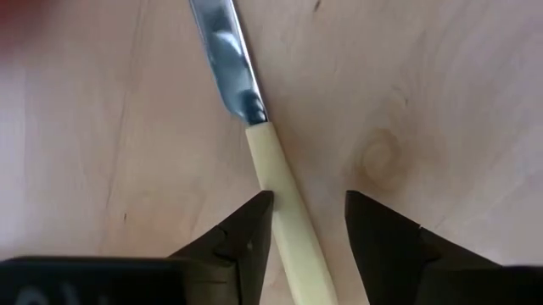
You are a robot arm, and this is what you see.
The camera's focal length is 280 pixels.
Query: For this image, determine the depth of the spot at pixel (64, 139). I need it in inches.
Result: It's roughly 5.0 in from the lens.
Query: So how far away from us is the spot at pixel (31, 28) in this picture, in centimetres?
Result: 11.1 cm, roughly.
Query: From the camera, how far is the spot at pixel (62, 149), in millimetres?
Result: Somewhere near 130 mm.
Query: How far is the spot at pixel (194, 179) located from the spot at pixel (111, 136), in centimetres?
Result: The distance is about 4.2 cm.
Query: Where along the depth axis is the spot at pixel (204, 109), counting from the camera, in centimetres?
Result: Its depth is about 11.3 cm.
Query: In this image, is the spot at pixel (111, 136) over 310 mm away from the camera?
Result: No.
